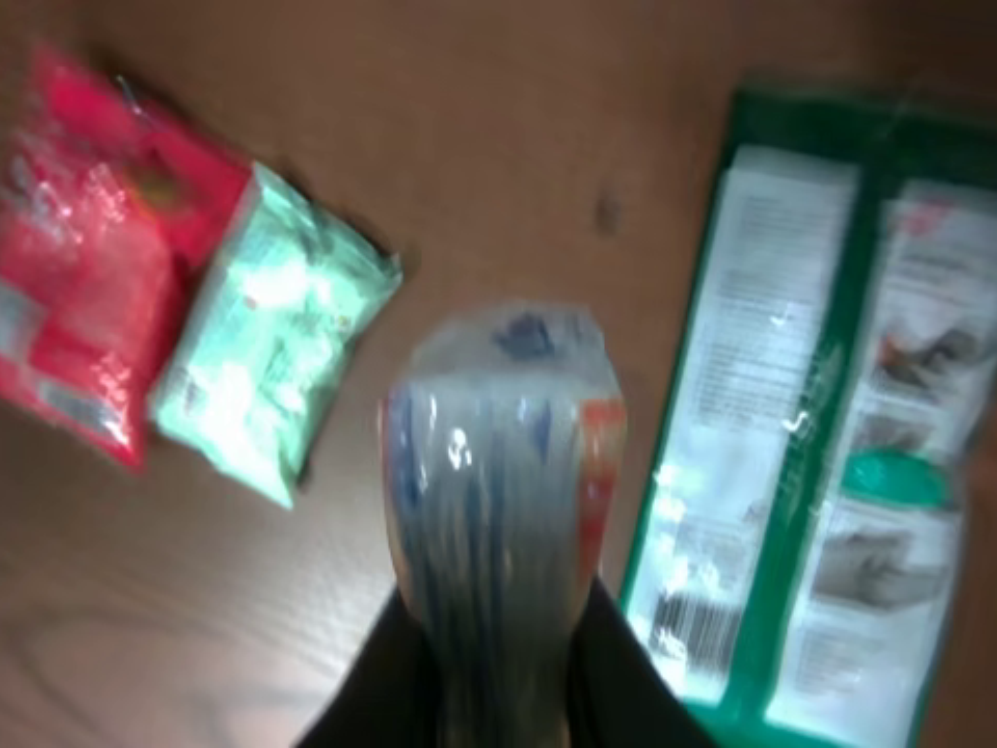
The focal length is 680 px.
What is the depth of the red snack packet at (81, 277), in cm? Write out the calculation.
Actual span ≈ 15.7 cm
Edges: (31, 411), (147, 106)
Span in the image = √((147 - 31)² + (411 - 106)²) = 326 px
Distance from the camera = focal length · actual span / span in the image = 680 · 15.7 / 326 = 32.7 cm
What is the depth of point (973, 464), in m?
0.299
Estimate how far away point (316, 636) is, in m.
0.337
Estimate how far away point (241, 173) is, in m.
0.326
